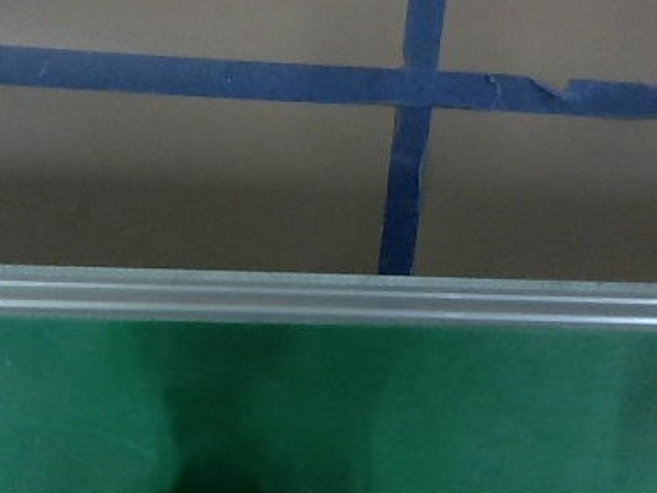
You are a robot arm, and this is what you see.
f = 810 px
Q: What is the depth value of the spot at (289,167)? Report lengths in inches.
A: Roughly 9.0 in.
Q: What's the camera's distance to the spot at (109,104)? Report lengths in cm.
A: The spot at (109,104) sits about 21.8 cm away.
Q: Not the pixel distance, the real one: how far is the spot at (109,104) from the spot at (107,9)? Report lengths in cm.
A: Roughly 2.4 cm in a straight line.
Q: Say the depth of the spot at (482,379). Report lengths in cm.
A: It's 17.7 cm away.
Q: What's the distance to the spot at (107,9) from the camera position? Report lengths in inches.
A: About 8.4 in from the camera.
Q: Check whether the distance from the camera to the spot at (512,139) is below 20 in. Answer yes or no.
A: Yes
